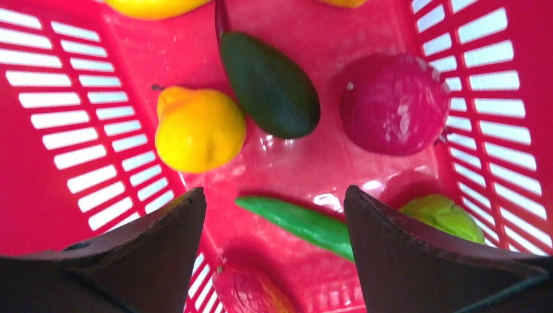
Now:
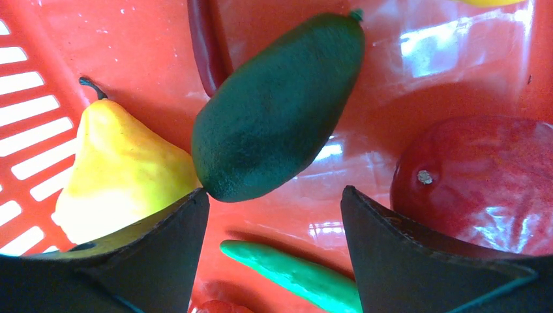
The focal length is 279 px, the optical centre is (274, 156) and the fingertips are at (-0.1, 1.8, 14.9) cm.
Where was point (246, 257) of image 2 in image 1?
[254, 204]
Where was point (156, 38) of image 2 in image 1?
[194, 53]
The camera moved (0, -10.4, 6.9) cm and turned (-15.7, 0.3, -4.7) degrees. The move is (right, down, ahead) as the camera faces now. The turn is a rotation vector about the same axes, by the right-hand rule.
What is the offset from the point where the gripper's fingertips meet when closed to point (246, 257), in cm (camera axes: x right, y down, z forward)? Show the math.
Match in image 1: (254, 204)
Lens distortion: small
With the camera's turn undone = (254, 204) rotated by (15.7, -0.3, 4.7) degrees = (252, 125)
Shift in y = 125 - 257 = -132 px
Pixels from centre = 125 - 156 = -31 px
Depth = (focal length * move down - pixels from centre * move ahead) / shift = (279 * (-10.4) - (-31) * 6.9) / (-132) = (-2901.6 - (-213.9)) / (-132) = -2687.7 / (-132) = 20.4 cm
Right of the camera = (x - centre x) * depth / focal length = (246 - 274) * 20.4 / 279 = -2.0 cm
Down from the camera = (y - centre y) * depth / focal length = (257 - 156) * 20.4 / 279 = 7.4 cm
From the fingertips = (right, down, depth) - fingertips = (-2.0, 7.4, 20.4) - (-0.1, 1.8, 14.9) = (-1.9, 5.6, 5.5) cm
Between the fingers? no
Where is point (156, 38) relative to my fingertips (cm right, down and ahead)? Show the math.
Match in image 1: (194, 53)
Lens distortion: small
With the camera's turn undone = (194, 53) rotated by (15.7, -0.3, 4.7) degrees = (193, -55)
Shift in y = -55 - 38 = -93 px
Pixels from centre = -55 - 156 = -211 px
Depth = (focal length * move down - pixels from centre * move ahead) / shift = (279 * (-10.4) - (-211) * 6.9) / (-93) = (-2901.6 - (-1455.9)) / (-93) = -1445.7 / (-93) = 15.5 cm
Right of the camera = (x - centre x) * depth / focal length = (156 - 274) * 15.5 / 279 = -6.6 cm
Down from the camera = (y - centre y) * depth / focal length = (38 - 156) * 15.5 / 279 = -6.6 cm
From the fingertips = (right, down, depth) - fingertips = (-6.6, -6.6, 15.5) - (-0.1, 1.8, 14.9) = (-6.5, -8.4, 0.6) cm
Between the fingers? no
